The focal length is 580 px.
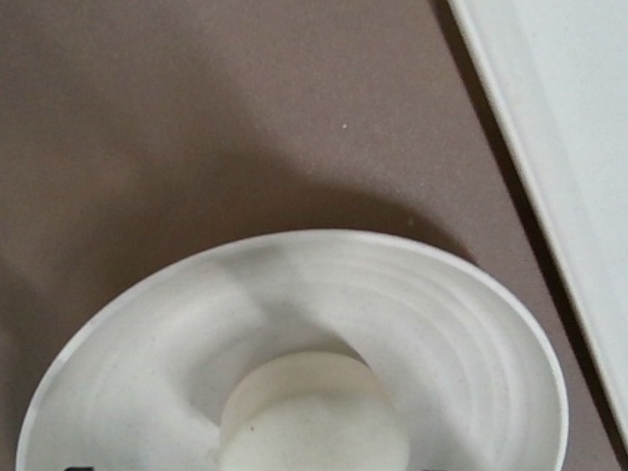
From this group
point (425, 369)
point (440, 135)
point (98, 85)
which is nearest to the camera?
point (98, 85)

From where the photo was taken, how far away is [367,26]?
0.175 meters

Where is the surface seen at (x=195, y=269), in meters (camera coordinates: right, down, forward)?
(-0.037, 0.011, 0.176)

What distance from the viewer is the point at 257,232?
191 millimetres

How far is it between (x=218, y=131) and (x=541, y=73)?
0.333 ft

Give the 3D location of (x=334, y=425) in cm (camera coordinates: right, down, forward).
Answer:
(0.6, 6.0, 17.6)

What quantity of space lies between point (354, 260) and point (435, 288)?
3.0cm

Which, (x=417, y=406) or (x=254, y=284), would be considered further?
(x=417, y=406)

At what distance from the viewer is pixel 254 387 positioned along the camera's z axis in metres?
0.195

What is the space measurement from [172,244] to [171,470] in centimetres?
9.3

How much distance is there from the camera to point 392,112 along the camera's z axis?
185mm

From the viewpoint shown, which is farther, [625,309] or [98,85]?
[625,309]

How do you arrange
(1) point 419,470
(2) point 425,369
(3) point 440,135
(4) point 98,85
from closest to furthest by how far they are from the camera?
(4) point 98,85
(3) point 440,135
(2) point 425,369
(1) point 419,470

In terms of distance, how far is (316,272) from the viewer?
19.2 cm

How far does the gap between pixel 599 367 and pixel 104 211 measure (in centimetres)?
19.4

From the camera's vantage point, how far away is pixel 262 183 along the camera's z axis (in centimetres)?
18.5

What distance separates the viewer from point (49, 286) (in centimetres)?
18.5

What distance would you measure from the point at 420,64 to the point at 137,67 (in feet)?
0.276

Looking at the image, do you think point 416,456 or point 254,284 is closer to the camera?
point 254,284

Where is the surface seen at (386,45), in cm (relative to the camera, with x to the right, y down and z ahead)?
(2.1, -5.6, 17.7)

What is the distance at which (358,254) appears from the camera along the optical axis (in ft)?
0.615

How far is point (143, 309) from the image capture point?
7.20 inches
